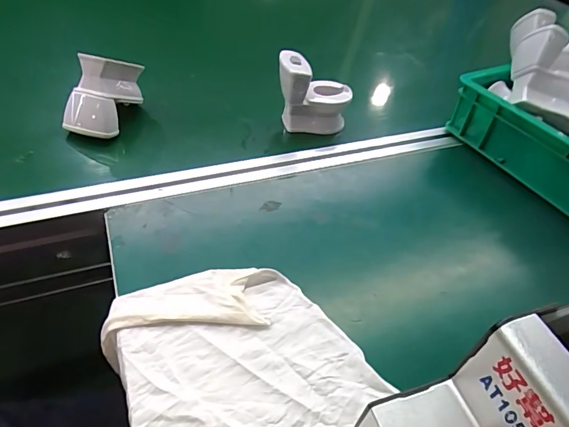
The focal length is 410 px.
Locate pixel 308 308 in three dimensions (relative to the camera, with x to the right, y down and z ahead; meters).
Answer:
(0.022, 0.085, 0.371)

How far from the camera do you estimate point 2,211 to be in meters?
0.412

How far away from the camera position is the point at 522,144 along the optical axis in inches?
20.08

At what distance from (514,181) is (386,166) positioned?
16.8 cm

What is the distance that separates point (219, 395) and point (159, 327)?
0.077m

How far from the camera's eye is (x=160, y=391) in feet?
1.006

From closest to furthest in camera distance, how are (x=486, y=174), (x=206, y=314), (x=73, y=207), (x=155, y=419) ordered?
(x=155, y=419), (x=206, y=314), (x=73, y=207), (x=486, y=174)

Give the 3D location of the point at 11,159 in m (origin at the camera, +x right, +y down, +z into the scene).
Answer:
(-0.325, -0.064, 0.488)

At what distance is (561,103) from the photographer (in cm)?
49.9

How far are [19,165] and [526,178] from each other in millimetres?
620

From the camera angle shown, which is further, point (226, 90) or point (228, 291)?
point (226, 90)

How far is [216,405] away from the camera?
1.004ft

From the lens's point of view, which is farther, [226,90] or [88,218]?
[226,90]

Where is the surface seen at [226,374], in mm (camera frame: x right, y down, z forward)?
(-46, 126, 322)

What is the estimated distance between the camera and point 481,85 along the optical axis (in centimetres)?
56.4

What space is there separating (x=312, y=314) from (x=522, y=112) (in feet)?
1.218

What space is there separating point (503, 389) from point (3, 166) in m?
0.543

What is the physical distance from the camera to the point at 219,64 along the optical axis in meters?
0.826

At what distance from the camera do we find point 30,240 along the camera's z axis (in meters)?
0.422

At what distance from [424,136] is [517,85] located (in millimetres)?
127

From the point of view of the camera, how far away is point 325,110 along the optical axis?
55.1cm

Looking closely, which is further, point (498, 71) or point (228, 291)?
point (498, 71)

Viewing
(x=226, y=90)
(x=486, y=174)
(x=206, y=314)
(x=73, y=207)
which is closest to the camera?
(x=206, y=314)
